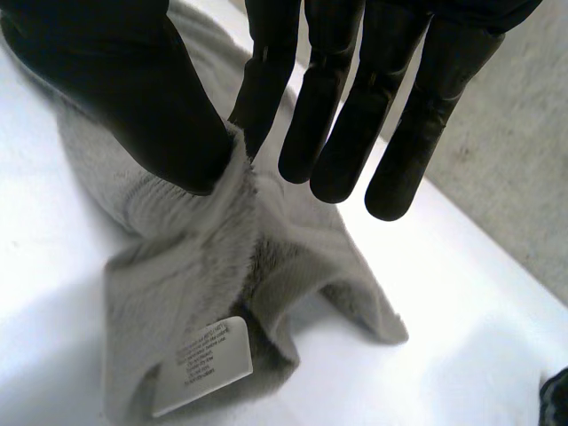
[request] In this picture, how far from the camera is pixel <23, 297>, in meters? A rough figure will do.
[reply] Maybe 0.14m.
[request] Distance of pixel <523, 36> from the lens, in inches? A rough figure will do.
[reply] Depth: 20in.
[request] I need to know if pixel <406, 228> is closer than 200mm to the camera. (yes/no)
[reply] No
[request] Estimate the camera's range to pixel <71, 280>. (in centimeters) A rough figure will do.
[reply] That's 16cm.
